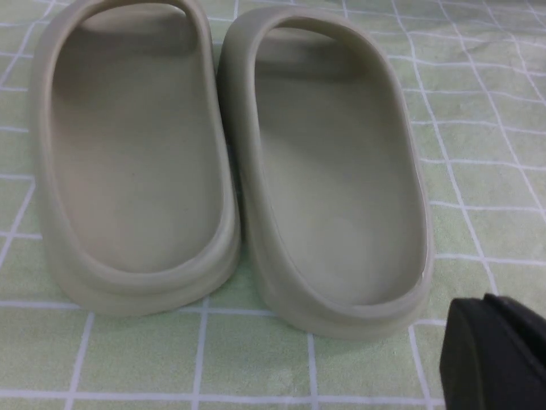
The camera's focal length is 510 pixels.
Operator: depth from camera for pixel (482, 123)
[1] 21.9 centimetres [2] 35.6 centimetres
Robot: [2] 35.6 centimetres
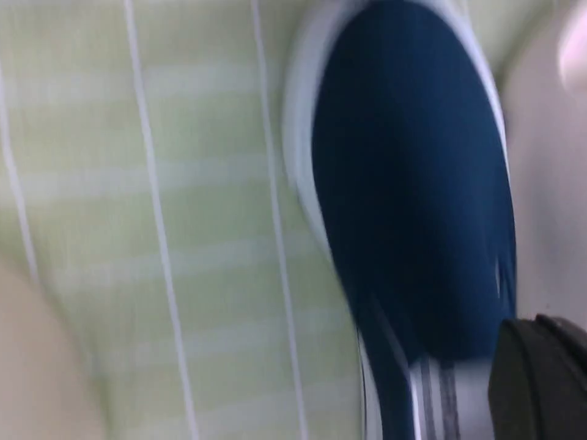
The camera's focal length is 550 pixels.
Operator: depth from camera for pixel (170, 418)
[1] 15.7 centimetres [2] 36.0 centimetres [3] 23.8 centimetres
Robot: [3] 23.8 centimetres
